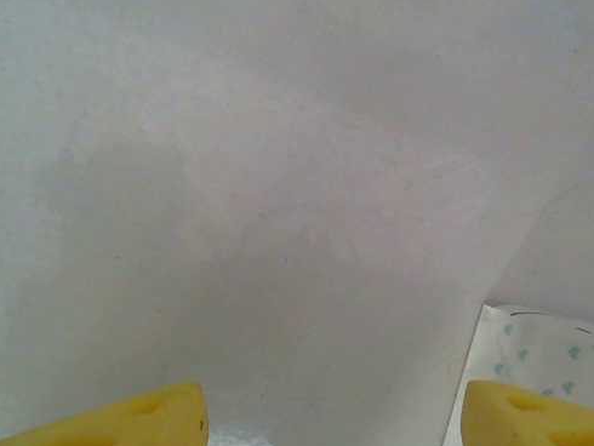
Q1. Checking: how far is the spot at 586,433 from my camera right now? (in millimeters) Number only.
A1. 67

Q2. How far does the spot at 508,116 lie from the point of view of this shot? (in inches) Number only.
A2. 6.0

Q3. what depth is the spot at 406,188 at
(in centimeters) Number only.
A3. 14.2

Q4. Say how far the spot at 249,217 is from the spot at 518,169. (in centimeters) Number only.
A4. 9.3

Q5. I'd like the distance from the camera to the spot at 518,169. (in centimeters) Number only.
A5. 15.6

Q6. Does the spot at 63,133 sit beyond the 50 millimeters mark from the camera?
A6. yes

